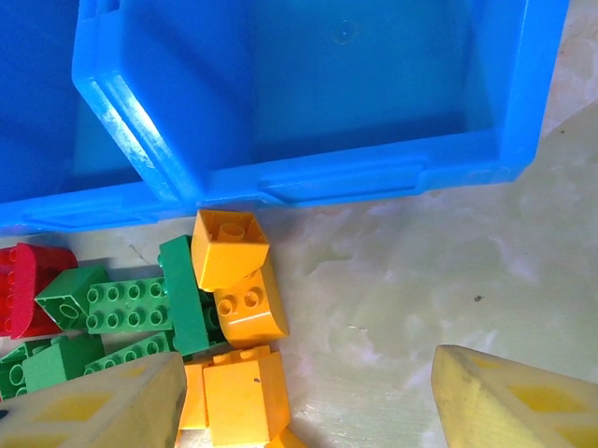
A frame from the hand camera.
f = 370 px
Where along the depth axis is pixel <152, 103>, counting from the camera? Tell me briefly.
About 14.5 centimetres.
I'd like to know the distance between pixel <156, 245> and pixel <110, 234>. Tell me briefly.
4.2 centimetres or so.
Can you tell me whether pixel <217, 399> or pixel <156, 245> is closer to the camera? Tell me briefly.
Pixel <217, 399>, by the look of it.
